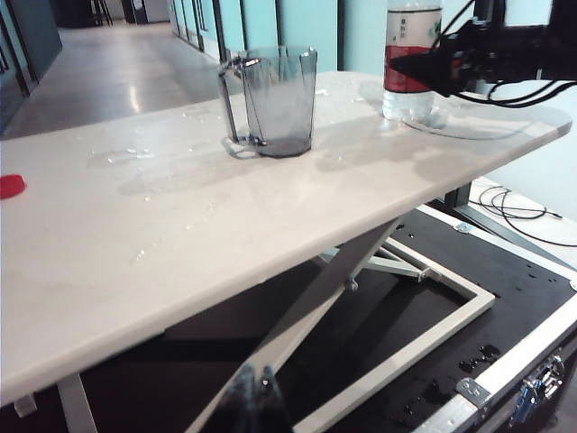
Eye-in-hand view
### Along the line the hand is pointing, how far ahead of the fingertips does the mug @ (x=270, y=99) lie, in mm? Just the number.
353

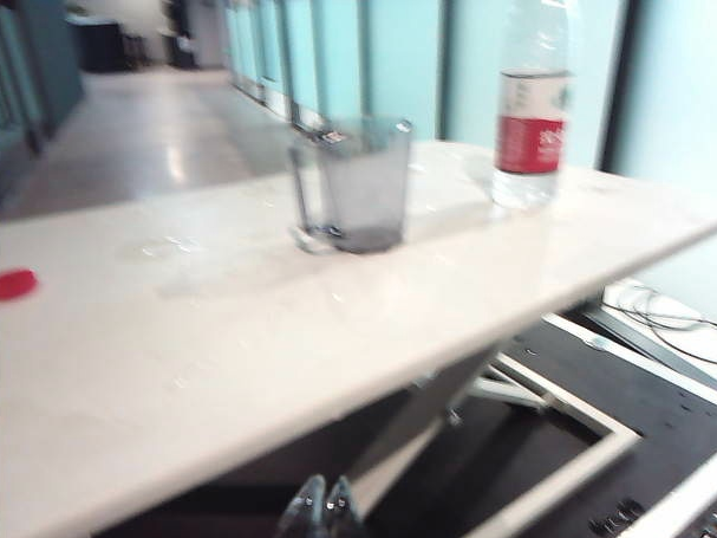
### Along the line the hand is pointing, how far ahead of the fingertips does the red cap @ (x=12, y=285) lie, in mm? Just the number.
288

